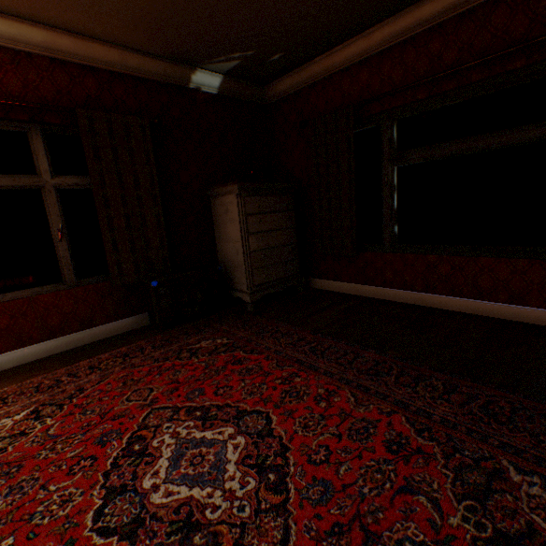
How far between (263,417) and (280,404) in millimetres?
160

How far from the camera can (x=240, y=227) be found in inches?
155

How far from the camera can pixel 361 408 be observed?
188 centimetres

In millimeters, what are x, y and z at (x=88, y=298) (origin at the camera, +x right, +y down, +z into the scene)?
(-2085, 294, 3445)

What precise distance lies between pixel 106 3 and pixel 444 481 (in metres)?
4.23

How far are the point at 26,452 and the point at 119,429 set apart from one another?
52 cm

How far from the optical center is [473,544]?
1089mm

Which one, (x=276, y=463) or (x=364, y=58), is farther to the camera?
(x=364, y=58)

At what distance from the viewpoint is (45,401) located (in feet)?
7.70

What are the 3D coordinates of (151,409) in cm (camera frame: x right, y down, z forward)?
(-83, 95, 209)

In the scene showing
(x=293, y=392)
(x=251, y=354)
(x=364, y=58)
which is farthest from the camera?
(x=364, y=58)

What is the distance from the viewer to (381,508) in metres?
1.24

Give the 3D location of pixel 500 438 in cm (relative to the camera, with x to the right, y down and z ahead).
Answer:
(120, 87, 154)

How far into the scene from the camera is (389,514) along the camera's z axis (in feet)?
4.00

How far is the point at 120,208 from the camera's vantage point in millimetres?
3481

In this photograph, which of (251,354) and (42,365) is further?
(42,365)

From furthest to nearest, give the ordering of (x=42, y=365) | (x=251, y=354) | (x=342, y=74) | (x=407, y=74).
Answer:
(x=342, y=74) > (x=407, y=74) > (x=42, y=365) > (x=251, y=354)

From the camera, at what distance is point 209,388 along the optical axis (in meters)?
2.27

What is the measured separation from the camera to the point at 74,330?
11.1 feet

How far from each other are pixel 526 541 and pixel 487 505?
0.47 ft

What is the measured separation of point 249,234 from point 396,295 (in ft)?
6.87

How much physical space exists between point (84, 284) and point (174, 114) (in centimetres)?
239

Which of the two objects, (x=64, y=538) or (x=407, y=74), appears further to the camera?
(x=407, y=74)
